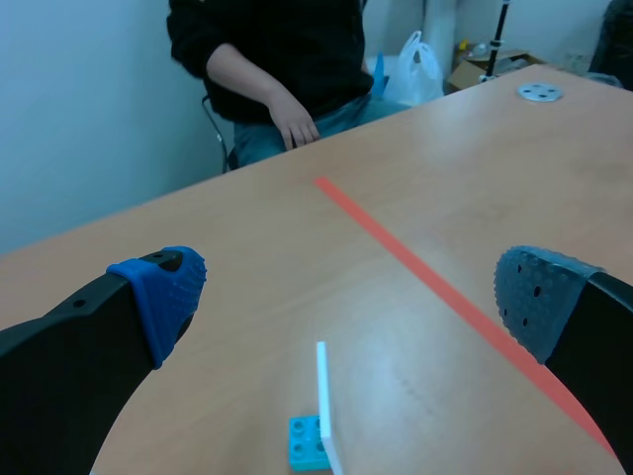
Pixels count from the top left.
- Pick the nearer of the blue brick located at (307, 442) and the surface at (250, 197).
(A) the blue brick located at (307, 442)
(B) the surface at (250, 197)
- (A) the blue brick located at (307, 442)
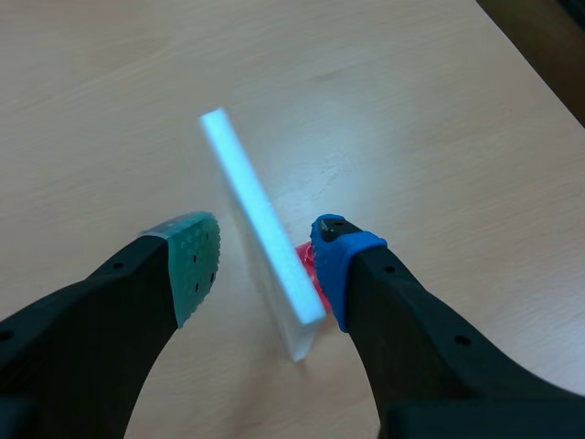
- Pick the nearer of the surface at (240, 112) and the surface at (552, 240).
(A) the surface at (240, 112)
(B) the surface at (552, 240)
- (B) the surface at (552, 240)
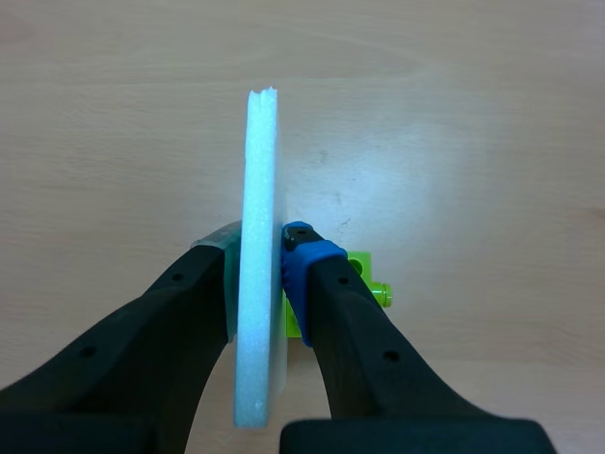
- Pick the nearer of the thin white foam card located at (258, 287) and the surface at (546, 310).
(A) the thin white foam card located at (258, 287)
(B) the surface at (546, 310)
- (A) the thin white foam card located at (258, 287)
